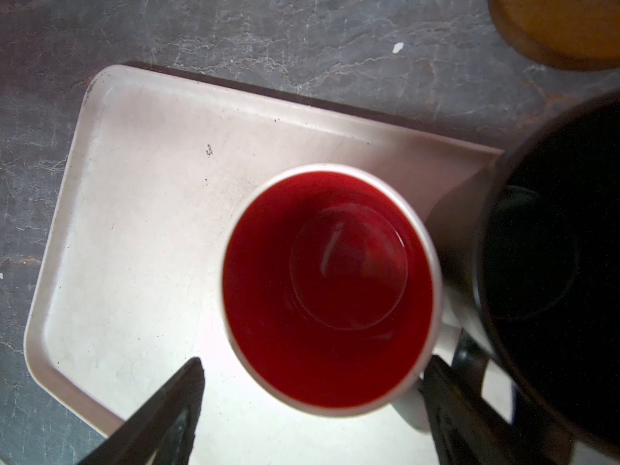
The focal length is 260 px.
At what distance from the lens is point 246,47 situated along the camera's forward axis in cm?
20.0

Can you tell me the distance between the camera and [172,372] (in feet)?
0.682

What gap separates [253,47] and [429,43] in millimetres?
127

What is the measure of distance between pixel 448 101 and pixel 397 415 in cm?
18.5

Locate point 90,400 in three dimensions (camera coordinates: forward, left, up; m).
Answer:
(0.228, 0.191, -0.136)

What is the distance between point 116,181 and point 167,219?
0.064m

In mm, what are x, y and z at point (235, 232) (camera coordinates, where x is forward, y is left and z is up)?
(105, 30, 0)

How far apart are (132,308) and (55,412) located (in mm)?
135

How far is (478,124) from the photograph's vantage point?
0.157 metres

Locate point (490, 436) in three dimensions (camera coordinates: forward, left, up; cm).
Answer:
(6.3, -4.3, -4.5)

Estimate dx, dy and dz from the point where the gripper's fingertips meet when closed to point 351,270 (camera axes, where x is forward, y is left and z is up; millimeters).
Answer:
(67, -26, 27)

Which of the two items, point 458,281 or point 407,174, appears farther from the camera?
point 407,174

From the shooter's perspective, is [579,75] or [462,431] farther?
[579,75]

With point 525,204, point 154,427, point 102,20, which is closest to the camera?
point 154,427

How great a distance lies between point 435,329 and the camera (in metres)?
0.085

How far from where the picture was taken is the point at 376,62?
17.4cm

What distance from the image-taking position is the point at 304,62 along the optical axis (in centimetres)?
18.7

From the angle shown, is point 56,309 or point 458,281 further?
point 56,309

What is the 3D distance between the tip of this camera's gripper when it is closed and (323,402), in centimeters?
1.2

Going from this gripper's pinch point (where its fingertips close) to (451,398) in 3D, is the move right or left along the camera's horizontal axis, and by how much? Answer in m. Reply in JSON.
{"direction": "right", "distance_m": 0.041}

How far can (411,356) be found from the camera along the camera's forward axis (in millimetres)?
96

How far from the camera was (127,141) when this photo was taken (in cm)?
22.5

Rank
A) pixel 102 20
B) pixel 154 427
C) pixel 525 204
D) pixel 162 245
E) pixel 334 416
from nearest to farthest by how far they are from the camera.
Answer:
1. pixel 154 427
2. pixel 334 416
3. pixel 525 204
4. pixel 162 245
5. pixel 102 20

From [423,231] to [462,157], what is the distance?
0.313 feet

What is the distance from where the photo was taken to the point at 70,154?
0.744 ft

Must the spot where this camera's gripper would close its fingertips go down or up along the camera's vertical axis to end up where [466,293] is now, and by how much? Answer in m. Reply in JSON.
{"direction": "up", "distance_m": 0.033}

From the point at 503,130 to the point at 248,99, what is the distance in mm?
165
